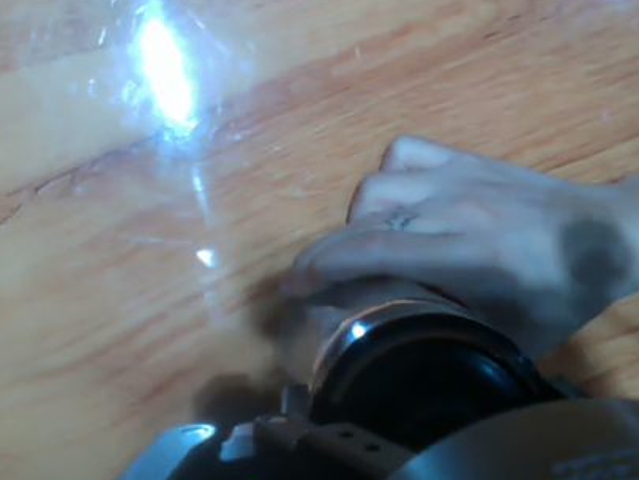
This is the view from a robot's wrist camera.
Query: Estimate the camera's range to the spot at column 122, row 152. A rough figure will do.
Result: 28cm.
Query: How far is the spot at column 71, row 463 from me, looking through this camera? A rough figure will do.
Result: 29cm.
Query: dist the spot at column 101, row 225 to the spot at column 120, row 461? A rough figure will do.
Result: 10cm.
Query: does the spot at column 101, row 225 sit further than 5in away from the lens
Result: Yes.
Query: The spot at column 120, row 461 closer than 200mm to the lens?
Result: No.
